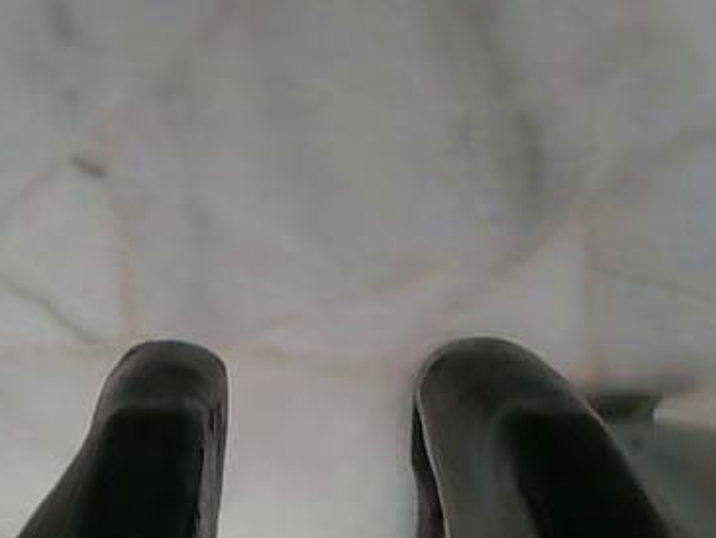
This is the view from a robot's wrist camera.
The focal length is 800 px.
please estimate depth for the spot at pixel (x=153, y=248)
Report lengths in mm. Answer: 631 mm or so.
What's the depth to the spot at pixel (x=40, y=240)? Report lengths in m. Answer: Roughly 0.633 m from the viewpoint.
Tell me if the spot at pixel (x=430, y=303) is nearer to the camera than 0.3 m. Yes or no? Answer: No.
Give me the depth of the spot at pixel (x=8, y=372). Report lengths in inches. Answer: 24.9 in from the camera.
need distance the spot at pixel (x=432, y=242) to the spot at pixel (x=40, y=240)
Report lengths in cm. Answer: ~31.7 cm
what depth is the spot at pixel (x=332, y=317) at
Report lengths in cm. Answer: 62.8 cm or so.
